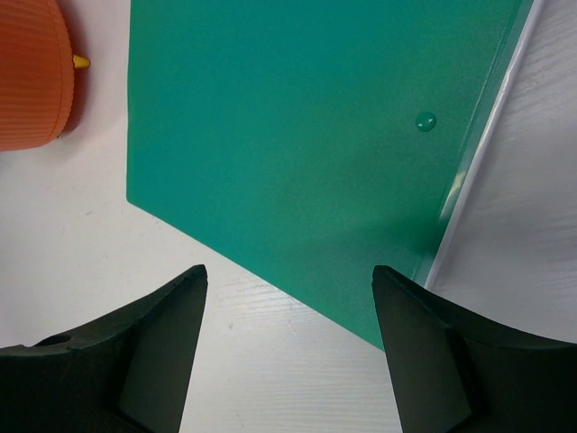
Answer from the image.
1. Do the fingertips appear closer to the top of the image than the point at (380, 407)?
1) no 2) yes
2
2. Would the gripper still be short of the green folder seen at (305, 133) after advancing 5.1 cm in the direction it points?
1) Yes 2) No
1
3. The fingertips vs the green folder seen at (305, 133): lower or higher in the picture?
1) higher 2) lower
2
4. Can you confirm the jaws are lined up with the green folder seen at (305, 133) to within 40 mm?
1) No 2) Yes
2
